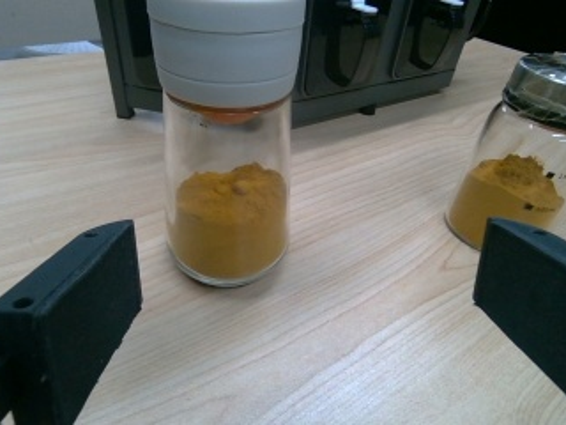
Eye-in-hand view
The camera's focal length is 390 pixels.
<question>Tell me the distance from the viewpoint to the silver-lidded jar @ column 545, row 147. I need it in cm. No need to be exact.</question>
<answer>21</answer>
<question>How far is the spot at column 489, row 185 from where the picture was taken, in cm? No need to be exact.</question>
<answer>23</answer>
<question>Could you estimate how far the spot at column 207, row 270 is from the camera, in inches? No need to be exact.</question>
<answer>8</answer>
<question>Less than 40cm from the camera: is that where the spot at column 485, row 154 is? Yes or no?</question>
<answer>yes</answer>
